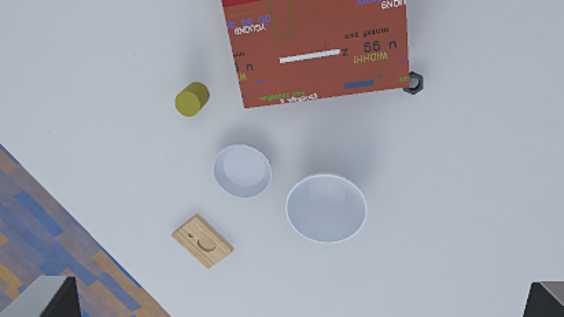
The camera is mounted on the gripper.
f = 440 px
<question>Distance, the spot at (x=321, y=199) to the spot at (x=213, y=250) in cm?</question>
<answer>17</answer>
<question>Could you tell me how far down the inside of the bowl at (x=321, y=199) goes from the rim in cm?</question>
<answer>4</answer>
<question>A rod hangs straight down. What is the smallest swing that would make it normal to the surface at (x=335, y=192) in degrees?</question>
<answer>0</answer>
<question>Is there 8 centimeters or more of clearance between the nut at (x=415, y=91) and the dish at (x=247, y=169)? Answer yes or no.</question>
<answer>Yes</answer>
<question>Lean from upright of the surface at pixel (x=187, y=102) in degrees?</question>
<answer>90</answer>
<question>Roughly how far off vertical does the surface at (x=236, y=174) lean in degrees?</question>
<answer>89</answer>
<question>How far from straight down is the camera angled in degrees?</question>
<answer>26</answer>
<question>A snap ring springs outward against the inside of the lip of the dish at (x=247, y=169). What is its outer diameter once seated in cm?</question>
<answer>7</answer>
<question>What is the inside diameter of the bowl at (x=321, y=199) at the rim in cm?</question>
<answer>9</answer>
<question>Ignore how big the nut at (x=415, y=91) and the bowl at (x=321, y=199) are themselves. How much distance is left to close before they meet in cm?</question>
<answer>11</answer>
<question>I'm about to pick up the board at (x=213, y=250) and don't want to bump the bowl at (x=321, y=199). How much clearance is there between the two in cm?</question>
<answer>11</answer>
